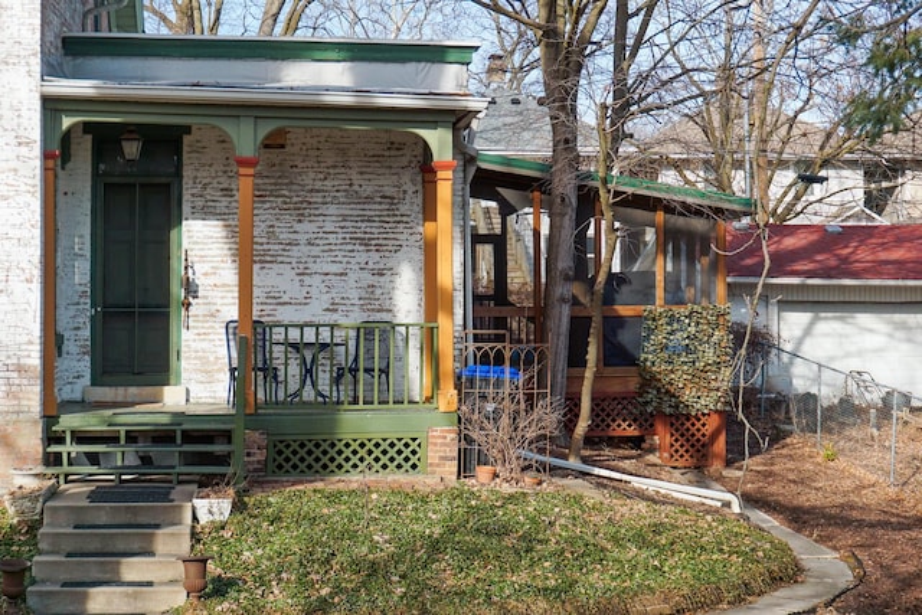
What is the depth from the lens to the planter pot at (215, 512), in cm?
960.2
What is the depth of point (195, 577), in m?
8.203
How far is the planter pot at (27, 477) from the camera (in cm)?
1018.0
